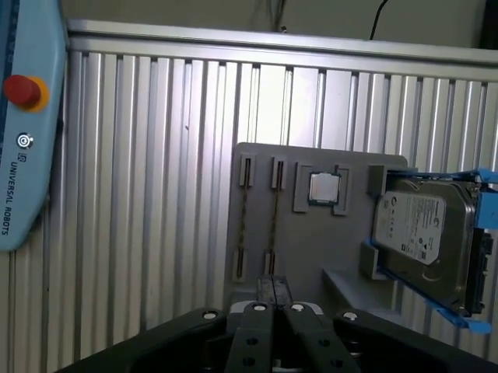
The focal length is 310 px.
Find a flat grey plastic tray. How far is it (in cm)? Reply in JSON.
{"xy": [311, 252], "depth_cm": 36.8}
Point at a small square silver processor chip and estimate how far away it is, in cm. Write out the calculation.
Position in the image: (323, 188)
Opposite edges: (322, 202), (325, 172)
Size in pixels = √((325 - 322)² + (202 - 172)²) = 30 px
True size ≈ 3.5 cm
Distance from the camera = focal length × true size / size in pixels = 310 × 3.5 / 30 = 36.2 cm
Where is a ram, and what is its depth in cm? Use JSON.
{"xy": [274, 218], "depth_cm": 36.1}
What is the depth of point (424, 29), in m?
0.394
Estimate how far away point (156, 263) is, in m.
0.371
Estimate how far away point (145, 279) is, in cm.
37.3
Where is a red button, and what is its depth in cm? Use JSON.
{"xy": [22, 92], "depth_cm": 30.0}
